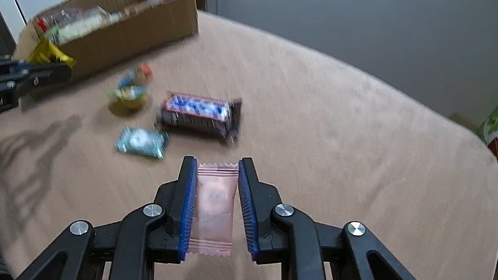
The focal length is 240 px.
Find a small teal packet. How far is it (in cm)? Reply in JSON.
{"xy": [135, 141], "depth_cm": 21.1}
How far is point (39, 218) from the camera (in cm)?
15.9
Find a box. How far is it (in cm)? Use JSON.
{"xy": [170, 21], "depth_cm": 28.8}
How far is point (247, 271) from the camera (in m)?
0.136
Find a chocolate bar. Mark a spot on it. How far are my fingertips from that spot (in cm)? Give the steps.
Where the fingertips would meet: pixel (216, 171), depth ≈ 12.9 cm
Chocolate bar: pixel (203, 115), depth ≈ 20.7 cm
Forward = object depth − fingertip depth = 20.7 − 12.9 = 7.8 cm
Right of the fingertips ≈ -1.1 cm
Down from the fingertips ≈ -2.8 cm
Straight-line distance = √(forward² + right² + down²) = √(7.8² + (-1.1)² + (-2.8)²) = 8.4 cm
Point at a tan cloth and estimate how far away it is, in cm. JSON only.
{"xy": [345, 148], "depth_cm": 19.6}
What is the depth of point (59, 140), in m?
0.217
